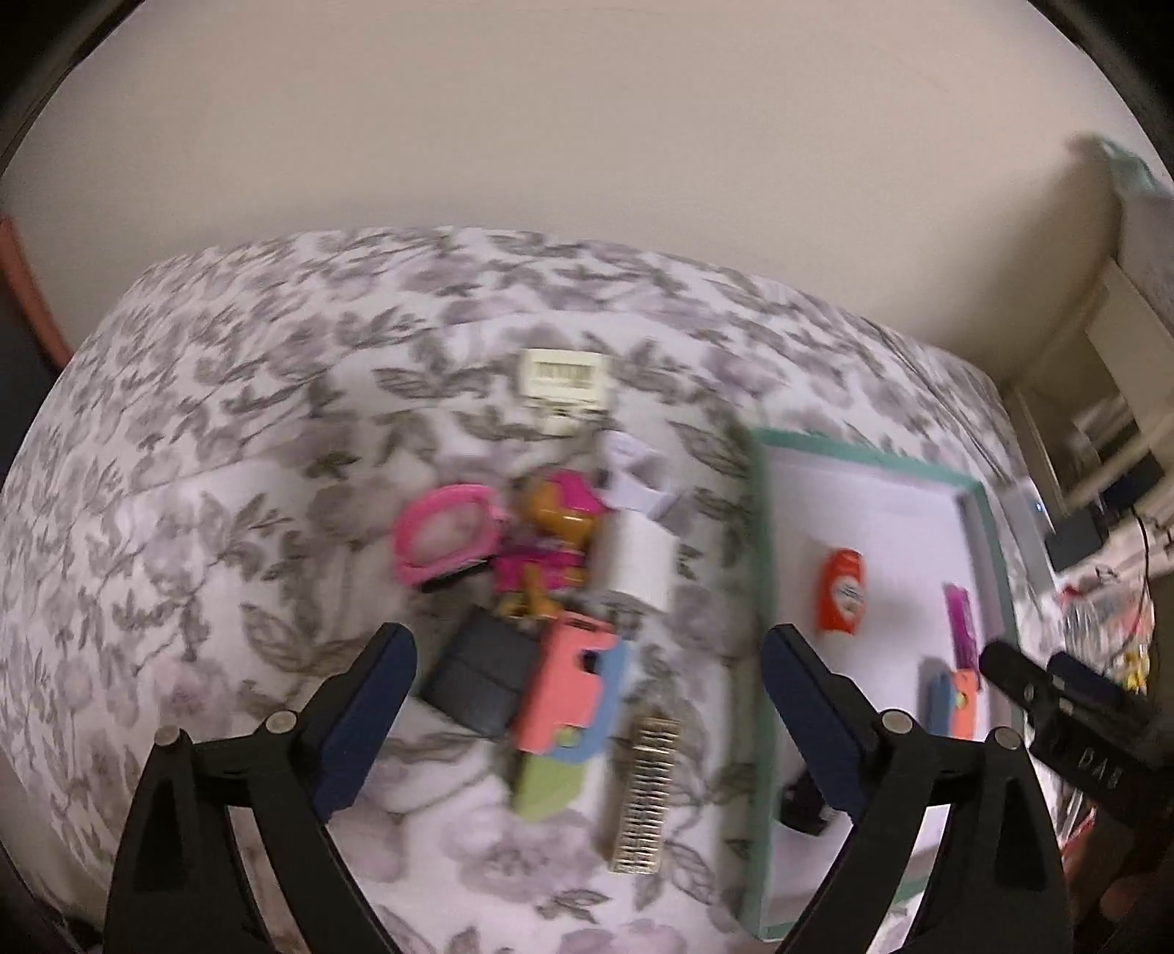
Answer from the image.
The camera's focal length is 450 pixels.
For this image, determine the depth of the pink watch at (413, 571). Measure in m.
Approximately 0.21 meters.
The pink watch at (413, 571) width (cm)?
Best guess: 6 centimeters.
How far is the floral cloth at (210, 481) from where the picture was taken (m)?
That's 0.24 meters.
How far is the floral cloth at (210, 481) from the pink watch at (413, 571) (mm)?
approx 185 millimeters
